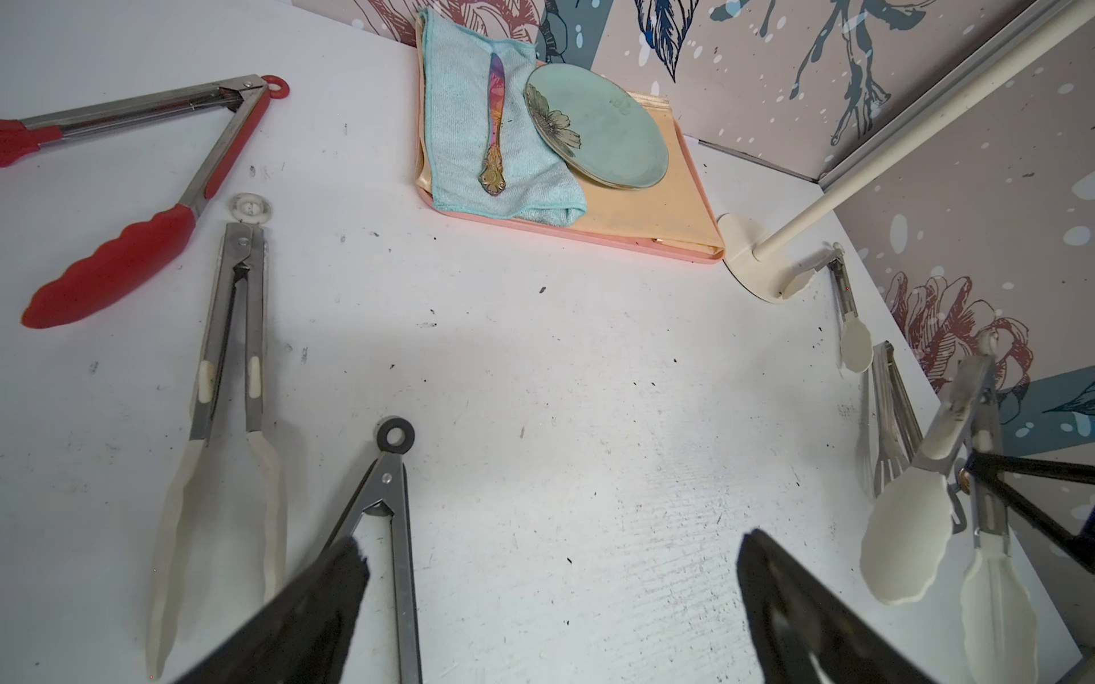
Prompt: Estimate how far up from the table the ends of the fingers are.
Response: 6.9 inches

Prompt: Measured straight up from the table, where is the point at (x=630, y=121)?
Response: 0.8 inches

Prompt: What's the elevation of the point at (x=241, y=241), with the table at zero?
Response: 0.7 inches

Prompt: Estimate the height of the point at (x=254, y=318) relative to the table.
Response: 0.7 inches

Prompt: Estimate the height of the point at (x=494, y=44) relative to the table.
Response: 0.7 inches

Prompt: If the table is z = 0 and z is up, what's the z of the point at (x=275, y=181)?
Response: 0.0 inches

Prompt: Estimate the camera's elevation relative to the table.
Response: 10.8 inches

